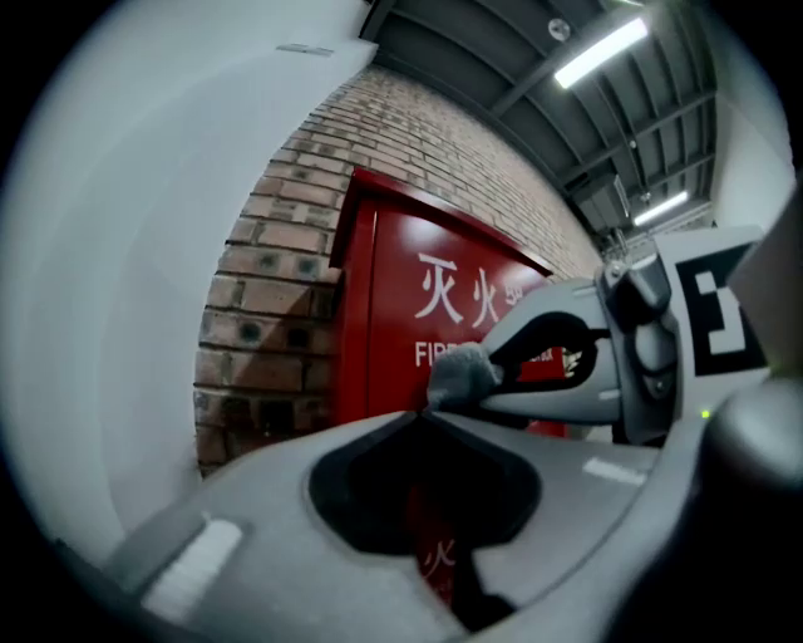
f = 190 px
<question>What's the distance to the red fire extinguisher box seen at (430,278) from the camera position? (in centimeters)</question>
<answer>Estimated at 15.8 centimeters.</answer>
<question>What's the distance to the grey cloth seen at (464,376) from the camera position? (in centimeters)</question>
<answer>Estimated at 11.0 centimeters.</answer>
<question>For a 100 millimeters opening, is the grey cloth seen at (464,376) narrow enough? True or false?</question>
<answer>True.</answer>
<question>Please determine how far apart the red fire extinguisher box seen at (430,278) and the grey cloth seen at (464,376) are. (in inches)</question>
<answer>About 3.4 inches, straight-line.</answer>
